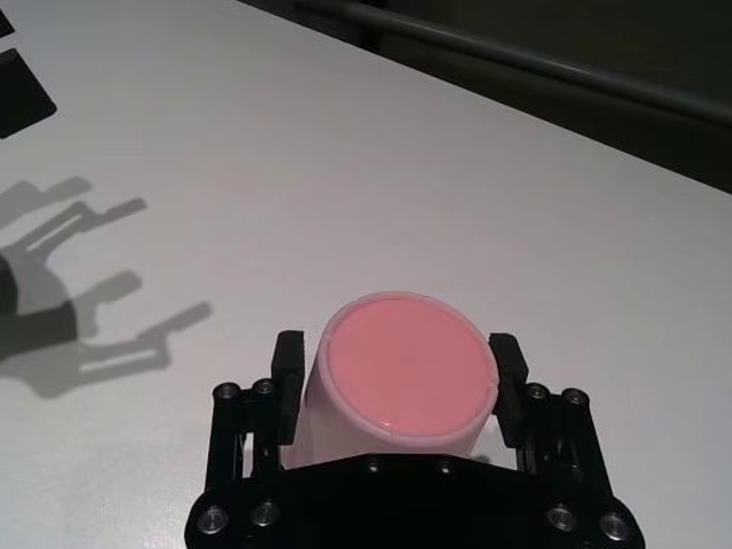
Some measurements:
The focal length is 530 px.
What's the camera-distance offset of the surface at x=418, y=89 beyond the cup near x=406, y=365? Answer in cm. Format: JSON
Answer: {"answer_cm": 21.4}
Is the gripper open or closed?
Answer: Partly open, around an object
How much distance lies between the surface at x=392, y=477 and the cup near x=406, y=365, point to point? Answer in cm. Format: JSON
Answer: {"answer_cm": 4.7}
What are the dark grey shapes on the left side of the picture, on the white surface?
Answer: They are mostly shadows, with outlines like those of gripper fingers.
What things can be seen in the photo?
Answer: A pink cup-like object, a black gripper, a white table, shadows, a dark bar, black objects at the left edge
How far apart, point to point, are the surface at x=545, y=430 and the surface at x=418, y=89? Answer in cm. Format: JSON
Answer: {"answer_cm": 27.9}
